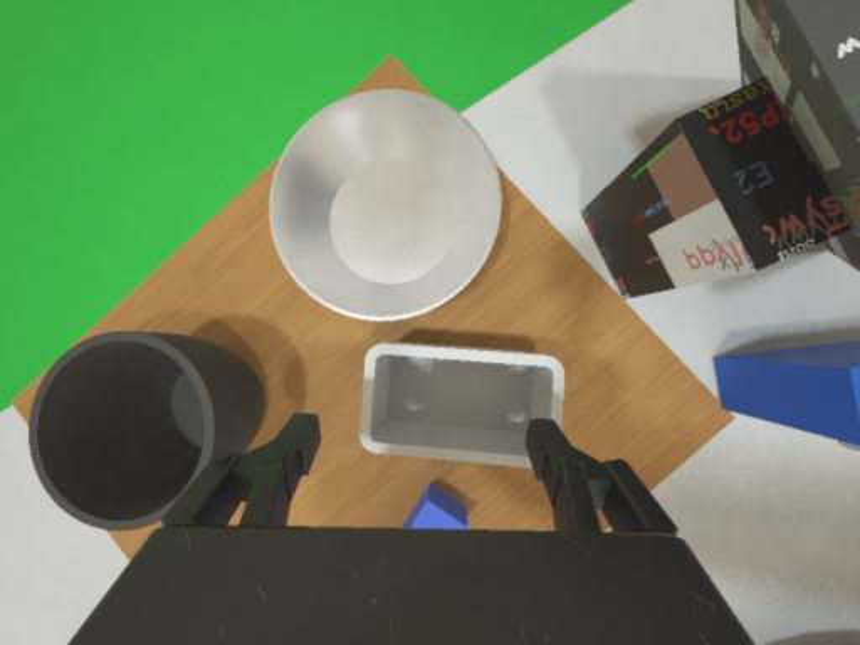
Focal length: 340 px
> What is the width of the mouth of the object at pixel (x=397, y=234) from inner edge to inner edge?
13 centimetres.
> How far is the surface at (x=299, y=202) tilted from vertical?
39 degrees.
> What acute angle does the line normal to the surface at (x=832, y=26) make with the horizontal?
48 degrees.
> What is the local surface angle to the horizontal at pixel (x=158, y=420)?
67 degrees.
